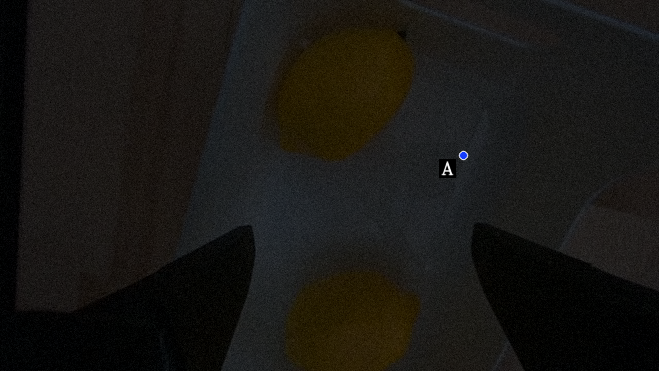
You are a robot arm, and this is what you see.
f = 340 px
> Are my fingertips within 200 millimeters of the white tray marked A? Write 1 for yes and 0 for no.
1
